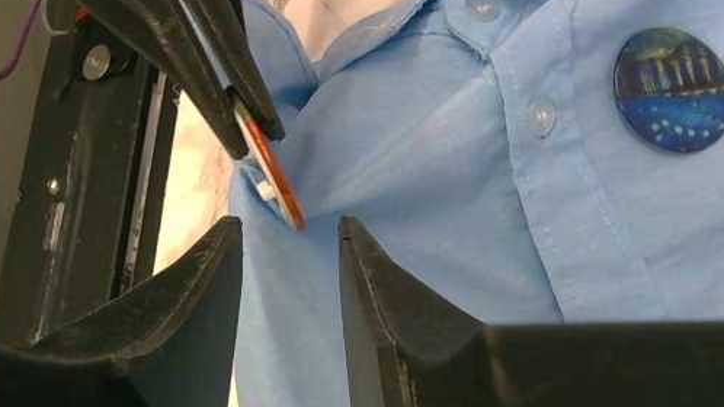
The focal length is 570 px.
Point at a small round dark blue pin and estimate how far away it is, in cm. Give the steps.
Pixel: (675, 95)
Opposite edges: (673, 29), (673, 151)
Apparent size = 151 − 29 = 122 px
Actual size ≈ 4.6 cm
Distance from the camera = focal length × actual size / apparent size = 570 × 4.6 / 122 = 21.5 cm
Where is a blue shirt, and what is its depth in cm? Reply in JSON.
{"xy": [458, 124], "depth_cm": 20.0}
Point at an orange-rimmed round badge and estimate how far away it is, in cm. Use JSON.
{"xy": [274, 188], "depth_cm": 14.3}
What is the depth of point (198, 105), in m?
0.14
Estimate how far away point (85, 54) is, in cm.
45.7
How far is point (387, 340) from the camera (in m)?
0.07
